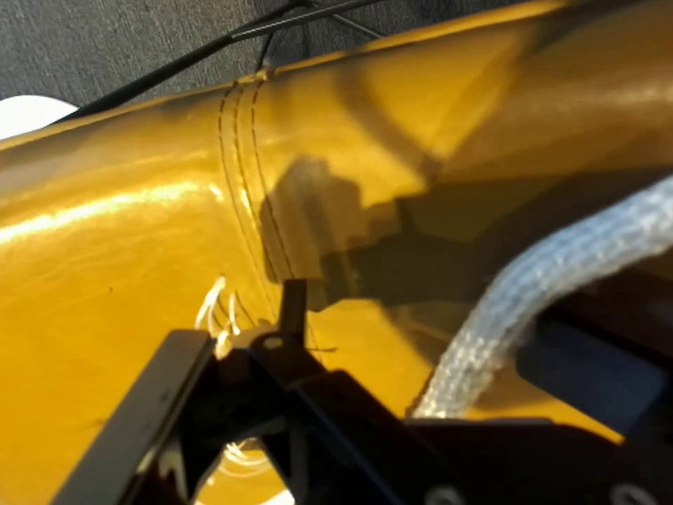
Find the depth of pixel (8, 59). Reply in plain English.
The photo places pixel (8, 59) at a depth of 1103 mm.

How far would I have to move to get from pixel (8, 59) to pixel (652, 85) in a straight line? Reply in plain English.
The direct distance between pixel (8, 59) and pixel (652, 85) works out to 1313 mm.

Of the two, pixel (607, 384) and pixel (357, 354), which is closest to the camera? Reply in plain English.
Of pixel (357, 354) and pixel (607, 384), the one nearer the lens is pixel (607, 384).

